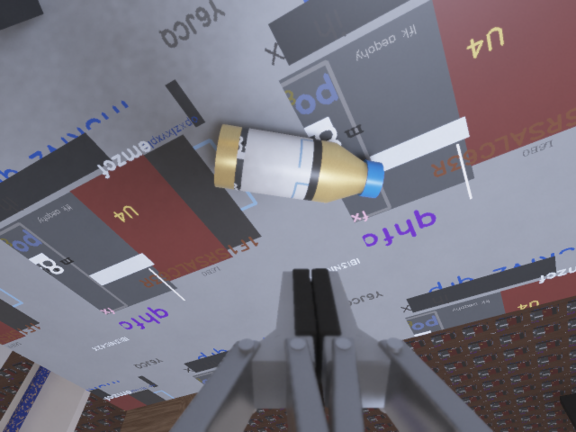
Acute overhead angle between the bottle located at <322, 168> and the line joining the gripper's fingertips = 10 degrees
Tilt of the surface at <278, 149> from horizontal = 58 degrees
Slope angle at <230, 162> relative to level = 23 degrees
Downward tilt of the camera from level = 51 degrees
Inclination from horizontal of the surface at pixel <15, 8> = 90 degrees
